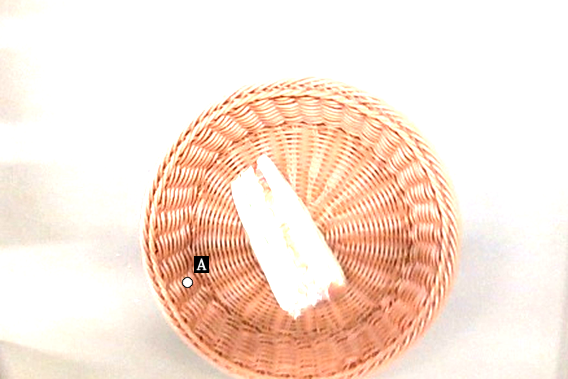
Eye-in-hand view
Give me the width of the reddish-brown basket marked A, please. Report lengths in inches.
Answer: Roughly 11.4 inches
